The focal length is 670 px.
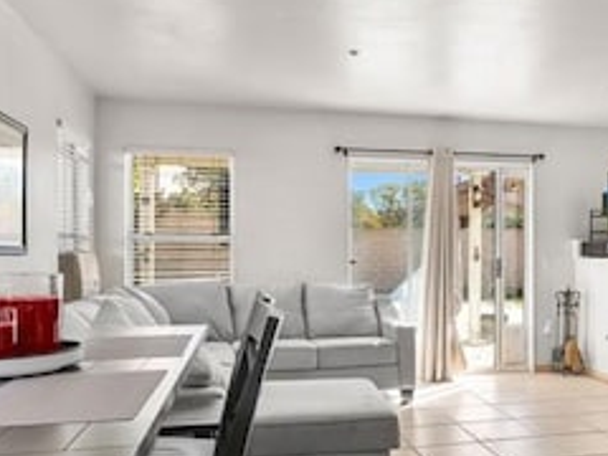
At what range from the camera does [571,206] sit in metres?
6.39

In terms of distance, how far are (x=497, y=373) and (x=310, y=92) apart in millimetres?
3151

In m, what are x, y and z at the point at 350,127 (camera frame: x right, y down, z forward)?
(0.49, -0.92, 6.22)

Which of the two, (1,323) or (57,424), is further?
(1,323)

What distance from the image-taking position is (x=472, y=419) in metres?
4.52

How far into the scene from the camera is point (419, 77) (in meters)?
4.75

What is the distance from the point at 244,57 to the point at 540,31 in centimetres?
189

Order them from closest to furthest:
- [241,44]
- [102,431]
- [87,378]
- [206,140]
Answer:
[102,431], [87,378], [241,44], [206,140]

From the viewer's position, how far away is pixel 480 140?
6312 mm

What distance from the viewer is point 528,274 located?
6.34m

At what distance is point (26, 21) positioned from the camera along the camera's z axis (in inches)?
156

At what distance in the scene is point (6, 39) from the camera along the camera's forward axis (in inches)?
146

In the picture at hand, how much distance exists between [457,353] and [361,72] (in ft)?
9.39

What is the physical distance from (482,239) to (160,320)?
3109 millimetres

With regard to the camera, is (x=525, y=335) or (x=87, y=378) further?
(x=525, y=335)

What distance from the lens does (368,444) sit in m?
2.83

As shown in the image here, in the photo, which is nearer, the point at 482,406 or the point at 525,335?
the point at 482,406

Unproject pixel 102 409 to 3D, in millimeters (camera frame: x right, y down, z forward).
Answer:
(-348, 330, 1289)

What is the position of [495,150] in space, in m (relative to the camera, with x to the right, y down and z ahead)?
(1.91, -0.75, 6.31)

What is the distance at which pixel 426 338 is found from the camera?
6.00 m

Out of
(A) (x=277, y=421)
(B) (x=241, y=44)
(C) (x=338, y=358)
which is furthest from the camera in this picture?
(C) (x=338, y=358)

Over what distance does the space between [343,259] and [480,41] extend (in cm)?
280

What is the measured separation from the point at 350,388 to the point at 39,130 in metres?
2.44
